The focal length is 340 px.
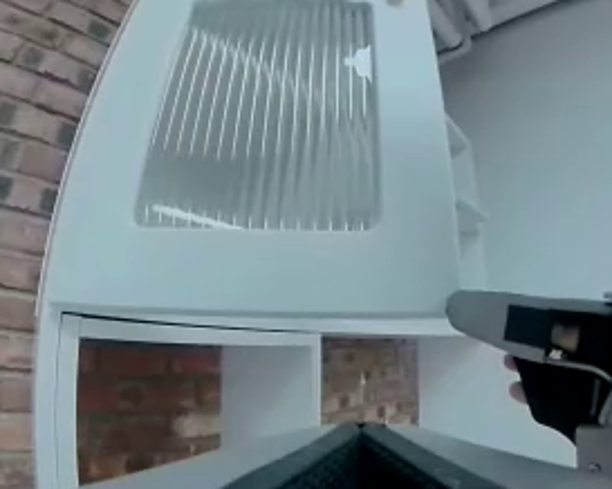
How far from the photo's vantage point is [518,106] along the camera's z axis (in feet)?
4.016

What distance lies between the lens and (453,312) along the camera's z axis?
0.630 ft

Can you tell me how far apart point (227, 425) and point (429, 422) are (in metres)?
0.752

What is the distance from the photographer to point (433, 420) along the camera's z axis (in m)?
0.959

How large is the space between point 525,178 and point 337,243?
126.3cm

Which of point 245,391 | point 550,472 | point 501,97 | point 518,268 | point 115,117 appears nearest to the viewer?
point 550,472

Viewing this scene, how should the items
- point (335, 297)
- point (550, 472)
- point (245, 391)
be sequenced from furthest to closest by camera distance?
point (245, 391) → point (335, 297) → point (550, 472)

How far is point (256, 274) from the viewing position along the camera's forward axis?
0.218 meters

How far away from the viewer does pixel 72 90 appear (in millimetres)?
529

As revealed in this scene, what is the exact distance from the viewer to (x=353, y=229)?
22.6 centimetres

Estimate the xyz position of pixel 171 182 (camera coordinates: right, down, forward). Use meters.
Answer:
(-0.104, -0.048, 0.255)

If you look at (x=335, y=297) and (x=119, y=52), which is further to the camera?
(x=119, y=52)

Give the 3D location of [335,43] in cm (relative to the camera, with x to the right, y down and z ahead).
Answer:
(2.3, -18.3, 28.4)

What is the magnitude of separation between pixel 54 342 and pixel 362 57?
1.103 feet

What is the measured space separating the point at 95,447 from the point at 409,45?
680mm

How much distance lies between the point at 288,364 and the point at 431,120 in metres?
0.334

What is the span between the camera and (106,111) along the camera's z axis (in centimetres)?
27.0

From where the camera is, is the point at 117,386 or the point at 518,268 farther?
the point at 518,268

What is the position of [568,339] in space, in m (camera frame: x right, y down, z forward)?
(0.123, 0.045, 0.128)

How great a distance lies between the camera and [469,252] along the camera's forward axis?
0.941 meters

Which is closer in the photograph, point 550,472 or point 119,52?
point 550,472

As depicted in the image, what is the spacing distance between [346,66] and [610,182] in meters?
1.209

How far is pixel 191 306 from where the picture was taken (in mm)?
216
